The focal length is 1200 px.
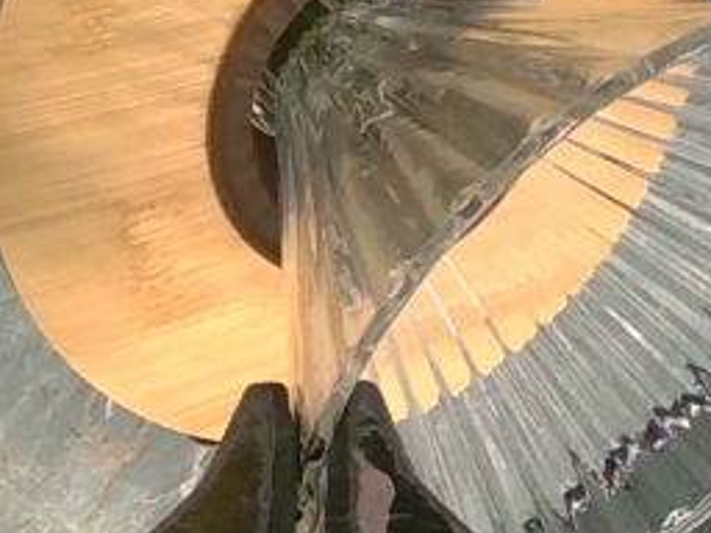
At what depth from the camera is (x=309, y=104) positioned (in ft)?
0.532

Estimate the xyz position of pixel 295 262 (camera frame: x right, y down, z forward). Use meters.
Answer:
(-0.008, -0.001, 0.159)

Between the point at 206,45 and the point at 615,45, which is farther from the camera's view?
the point at 206,45

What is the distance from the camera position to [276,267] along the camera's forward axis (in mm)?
181

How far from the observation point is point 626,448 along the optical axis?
0.182 meters

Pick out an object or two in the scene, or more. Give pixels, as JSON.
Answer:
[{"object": "wooden ring", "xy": [145, 81]}]

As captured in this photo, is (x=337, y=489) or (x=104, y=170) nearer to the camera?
(x=337, y=489)

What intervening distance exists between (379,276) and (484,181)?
14mm

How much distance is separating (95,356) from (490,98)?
0.079m

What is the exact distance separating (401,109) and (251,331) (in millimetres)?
62

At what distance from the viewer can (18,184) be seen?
155 mm

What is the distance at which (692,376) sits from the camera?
0.585 feet

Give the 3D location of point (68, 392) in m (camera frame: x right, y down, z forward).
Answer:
(-0.071, 0.031, 0.293)

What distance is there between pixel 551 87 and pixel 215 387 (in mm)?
91

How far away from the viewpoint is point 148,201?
16.6 centimetres

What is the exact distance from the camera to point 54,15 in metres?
0.146

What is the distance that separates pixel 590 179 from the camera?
0.597 feet

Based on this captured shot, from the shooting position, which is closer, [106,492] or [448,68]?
[448,68]
